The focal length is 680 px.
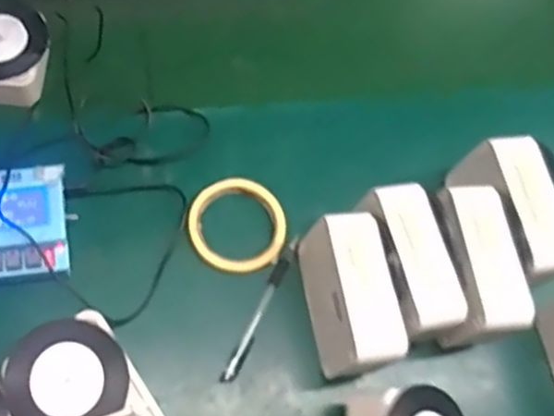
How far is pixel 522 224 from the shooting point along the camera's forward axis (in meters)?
0.635

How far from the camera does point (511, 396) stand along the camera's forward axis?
0.719m

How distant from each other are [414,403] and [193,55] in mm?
425

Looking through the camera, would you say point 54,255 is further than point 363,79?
No

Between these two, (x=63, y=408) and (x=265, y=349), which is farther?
(x=265, y=349)

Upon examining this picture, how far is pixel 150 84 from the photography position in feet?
2.403

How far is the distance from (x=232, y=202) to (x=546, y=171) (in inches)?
11.02

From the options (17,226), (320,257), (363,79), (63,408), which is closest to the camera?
(63,408)

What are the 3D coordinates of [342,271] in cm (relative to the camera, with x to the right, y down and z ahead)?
(5.1, 5.2, 58.6)

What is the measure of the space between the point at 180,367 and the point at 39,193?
0.206 m

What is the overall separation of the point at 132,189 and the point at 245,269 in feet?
0.448

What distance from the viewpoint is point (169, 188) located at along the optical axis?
675 mm

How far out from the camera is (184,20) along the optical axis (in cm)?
77.6

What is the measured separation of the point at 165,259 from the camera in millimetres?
650

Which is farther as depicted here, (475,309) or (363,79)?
(363,79)

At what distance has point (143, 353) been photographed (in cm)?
61.7

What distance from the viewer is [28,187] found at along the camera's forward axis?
60.6cm

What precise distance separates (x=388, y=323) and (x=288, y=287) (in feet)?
0.376

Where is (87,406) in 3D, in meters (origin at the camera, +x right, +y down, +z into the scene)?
(-0.153, 0.161, 0.539)

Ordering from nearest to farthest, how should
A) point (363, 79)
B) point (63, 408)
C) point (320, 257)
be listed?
1. point (63, 408)
2. point (320, 257)
3. point (363, 79)

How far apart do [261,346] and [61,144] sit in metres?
0.282

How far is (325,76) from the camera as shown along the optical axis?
0.762m

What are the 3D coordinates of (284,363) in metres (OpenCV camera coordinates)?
(0.005, 0.140, 0.634)
